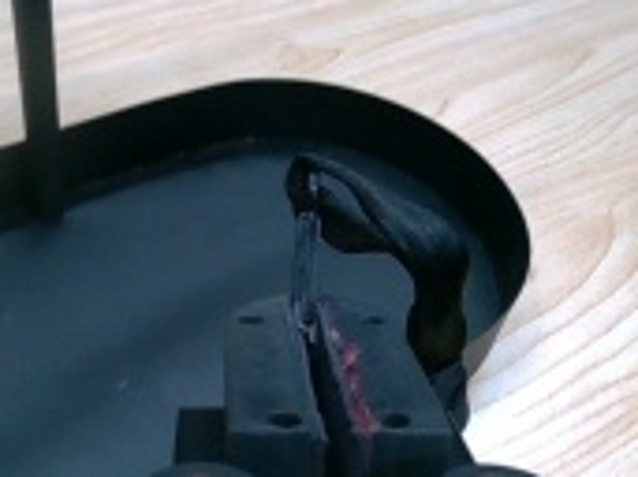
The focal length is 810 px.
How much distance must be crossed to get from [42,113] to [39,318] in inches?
2.72

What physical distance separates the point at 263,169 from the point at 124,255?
78 mm

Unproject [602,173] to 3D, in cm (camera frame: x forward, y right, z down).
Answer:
(38.9, 12.7, -2.8)

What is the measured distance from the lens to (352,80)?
1.367 feet

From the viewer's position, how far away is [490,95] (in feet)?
1.40

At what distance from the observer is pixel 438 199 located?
0.35 metres

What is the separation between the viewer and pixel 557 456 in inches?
10.46

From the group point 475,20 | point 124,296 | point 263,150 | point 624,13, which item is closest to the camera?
point 124,296

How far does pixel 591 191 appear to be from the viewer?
37.6 centimetres

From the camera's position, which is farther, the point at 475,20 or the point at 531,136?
the point at 475,20

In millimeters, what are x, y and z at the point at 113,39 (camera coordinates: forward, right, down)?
(411, -105, -100)

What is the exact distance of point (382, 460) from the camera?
7.7 centimetres

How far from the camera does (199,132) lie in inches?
13.43

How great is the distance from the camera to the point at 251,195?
0.33 meters

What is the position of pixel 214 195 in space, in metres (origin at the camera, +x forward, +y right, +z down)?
(0.329, -0.043, -0.017)

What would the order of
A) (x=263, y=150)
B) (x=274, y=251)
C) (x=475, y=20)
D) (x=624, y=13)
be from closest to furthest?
(x=274, y=251), (x=263, y=150), (x=475, y=20), (x=624, y=13)

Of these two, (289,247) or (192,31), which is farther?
(192,31)

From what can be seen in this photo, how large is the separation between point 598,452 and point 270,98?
0.19 m

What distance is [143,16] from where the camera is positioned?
0.43 meters

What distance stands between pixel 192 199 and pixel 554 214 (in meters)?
0.15

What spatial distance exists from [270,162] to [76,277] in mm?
106

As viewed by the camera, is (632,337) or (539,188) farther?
(539,188)

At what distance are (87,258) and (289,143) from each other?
0.11 metres
